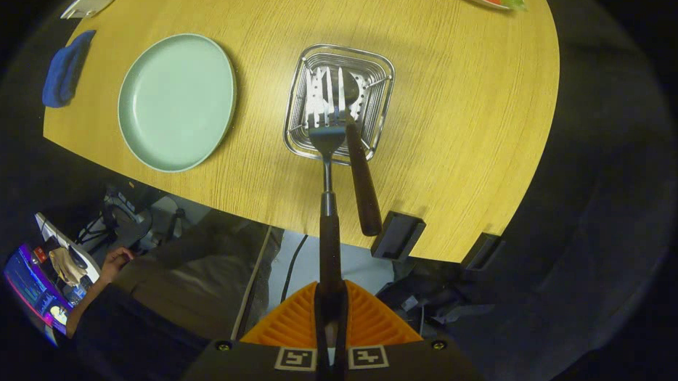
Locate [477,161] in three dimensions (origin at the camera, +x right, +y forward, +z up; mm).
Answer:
(191, 287, 46)

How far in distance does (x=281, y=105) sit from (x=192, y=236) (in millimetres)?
510

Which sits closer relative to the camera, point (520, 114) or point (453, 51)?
point (453, 51)

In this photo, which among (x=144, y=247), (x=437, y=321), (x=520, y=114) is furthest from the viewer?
(x=144, y=247)

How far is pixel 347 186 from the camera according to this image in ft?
0.998

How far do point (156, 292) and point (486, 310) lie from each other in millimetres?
826

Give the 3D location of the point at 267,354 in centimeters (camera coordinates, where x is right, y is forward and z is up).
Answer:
(-2.4, 6.1, -6.6)

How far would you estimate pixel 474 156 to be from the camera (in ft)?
0.933

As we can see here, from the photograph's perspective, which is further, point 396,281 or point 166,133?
point 396,281

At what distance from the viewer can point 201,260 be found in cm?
45.0

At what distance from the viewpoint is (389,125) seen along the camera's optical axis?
0.272 metres

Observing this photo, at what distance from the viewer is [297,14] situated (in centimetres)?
21.4

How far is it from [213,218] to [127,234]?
1076 mm

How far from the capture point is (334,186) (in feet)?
0.999

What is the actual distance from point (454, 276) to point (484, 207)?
0.475 m

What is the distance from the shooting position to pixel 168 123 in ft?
0.859

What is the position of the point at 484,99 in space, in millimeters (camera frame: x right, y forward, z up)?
(196, 252, 139)

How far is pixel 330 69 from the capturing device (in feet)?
0.782

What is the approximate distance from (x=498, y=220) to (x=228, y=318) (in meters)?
0.490

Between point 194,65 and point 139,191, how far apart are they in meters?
0.932

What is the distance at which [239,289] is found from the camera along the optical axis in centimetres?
41.0

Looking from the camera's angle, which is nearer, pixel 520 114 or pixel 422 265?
pixel 520 114

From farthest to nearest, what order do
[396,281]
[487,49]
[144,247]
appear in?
[144,247] → [396,281] → [487,49]
